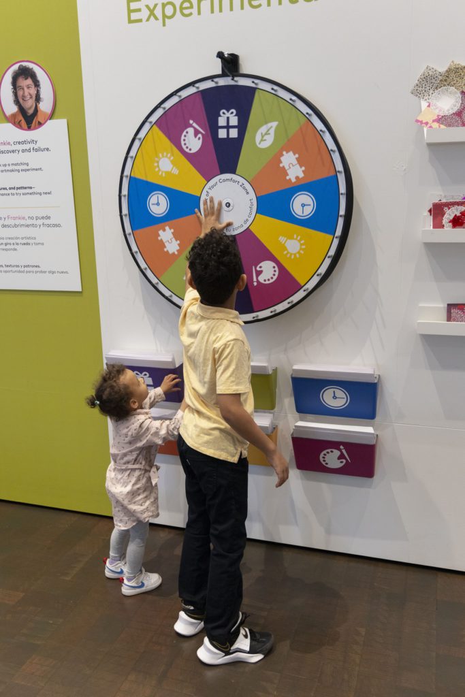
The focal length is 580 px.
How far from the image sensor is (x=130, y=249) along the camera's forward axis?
2193 millimetres

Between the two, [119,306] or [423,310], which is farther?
[119,306]

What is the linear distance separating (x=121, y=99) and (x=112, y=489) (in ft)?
4.66

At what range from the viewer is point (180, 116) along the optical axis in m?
2.02

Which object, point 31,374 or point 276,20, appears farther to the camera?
point 31,374

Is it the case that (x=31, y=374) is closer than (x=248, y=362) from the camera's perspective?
No

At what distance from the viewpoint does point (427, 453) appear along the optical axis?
81.1 inches

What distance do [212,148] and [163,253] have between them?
41cm

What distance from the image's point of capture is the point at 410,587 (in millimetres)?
2066

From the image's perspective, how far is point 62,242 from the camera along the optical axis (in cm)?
235

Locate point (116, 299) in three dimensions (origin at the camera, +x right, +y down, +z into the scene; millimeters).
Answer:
(-469, -199, 2330)

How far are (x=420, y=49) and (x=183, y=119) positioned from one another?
795 mm

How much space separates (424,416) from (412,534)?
1.53 ft

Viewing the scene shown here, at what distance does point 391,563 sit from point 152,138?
1.81m

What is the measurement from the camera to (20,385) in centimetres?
260

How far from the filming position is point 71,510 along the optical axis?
8.74ft

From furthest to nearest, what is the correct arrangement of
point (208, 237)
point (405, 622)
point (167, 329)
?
point (167, 329) → point (405, 622) → point (208, 237)

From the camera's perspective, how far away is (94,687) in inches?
66.2

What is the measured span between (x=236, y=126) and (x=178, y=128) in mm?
217

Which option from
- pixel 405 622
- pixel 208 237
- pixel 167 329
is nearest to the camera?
pixel 208 237

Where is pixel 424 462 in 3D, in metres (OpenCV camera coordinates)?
(0.69, 0.41, 2.07)

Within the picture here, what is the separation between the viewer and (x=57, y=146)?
7.42 ft

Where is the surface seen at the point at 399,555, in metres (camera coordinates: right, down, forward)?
(0.63, 0.78, 2.18)
